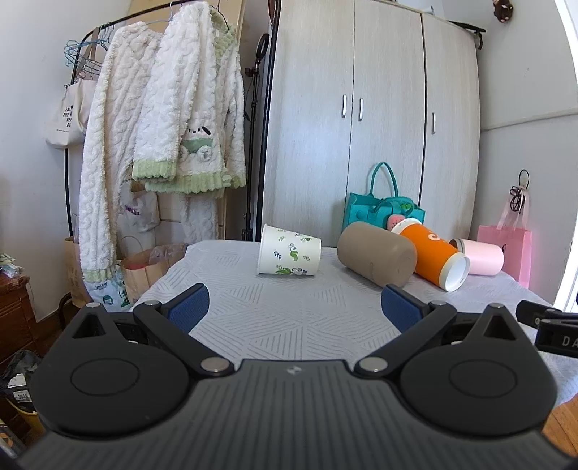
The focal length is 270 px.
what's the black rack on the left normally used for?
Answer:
hanging clothes
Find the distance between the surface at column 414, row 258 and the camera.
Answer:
Approx. 336 millimetres.
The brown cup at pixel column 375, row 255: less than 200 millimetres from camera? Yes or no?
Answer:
No.
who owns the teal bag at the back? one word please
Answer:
unknown
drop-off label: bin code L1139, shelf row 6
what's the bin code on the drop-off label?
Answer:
L1139
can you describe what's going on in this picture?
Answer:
four cups in different colours are lying on their sides on a pale patterned surface, with a black gripper in the foreground. behind them there's a tall light-coloured wardrobe, a clothes rack with fluffy white clothes on the left, and a few bags around the room.
